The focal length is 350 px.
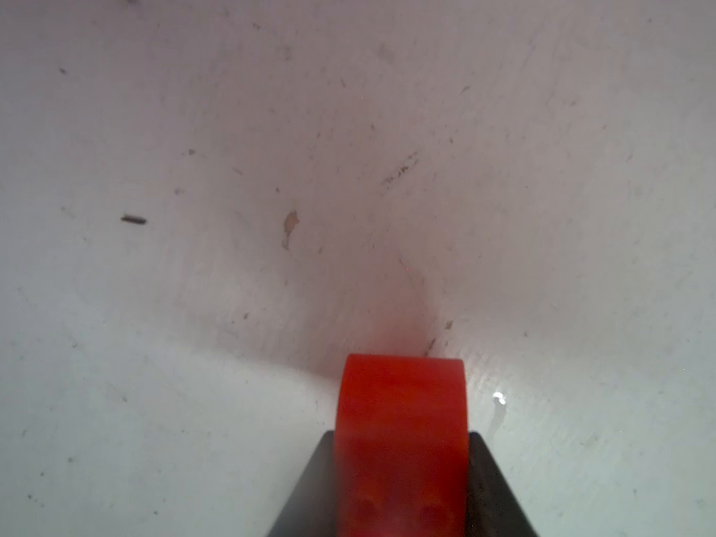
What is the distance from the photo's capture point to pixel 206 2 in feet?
0.285

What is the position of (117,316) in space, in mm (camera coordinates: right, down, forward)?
(-72, 13, 114)

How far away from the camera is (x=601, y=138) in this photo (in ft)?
0.287

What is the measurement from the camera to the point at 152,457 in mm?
130

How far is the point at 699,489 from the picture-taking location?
4.80 inches

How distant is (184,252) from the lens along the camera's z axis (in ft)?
0.349

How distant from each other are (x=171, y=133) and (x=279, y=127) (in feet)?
0.094

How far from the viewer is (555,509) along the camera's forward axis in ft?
0.421

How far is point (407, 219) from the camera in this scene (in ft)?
0.325

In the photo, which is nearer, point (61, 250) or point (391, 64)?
point (391, 64)

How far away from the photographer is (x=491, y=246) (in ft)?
0.326

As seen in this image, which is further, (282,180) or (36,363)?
(36,363)

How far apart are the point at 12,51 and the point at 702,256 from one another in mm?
196

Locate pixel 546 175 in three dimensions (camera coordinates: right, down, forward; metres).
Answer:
(0.053, -0.025, 0.092)

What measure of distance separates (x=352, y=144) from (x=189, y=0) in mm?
50

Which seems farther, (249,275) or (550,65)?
(249,275)

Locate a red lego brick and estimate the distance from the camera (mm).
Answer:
(400, 395), 84 mm
